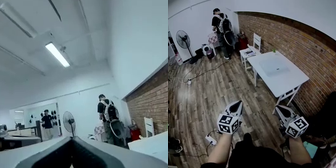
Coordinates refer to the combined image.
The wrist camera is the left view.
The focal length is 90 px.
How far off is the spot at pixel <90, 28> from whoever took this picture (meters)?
About 2.22 m
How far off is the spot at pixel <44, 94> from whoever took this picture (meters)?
About 3.92 m
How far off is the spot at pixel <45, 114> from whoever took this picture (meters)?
About 3.75 m
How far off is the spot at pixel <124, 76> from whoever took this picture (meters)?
About 2.12 m
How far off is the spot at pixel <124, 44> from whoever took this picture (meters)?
About 1.54 m
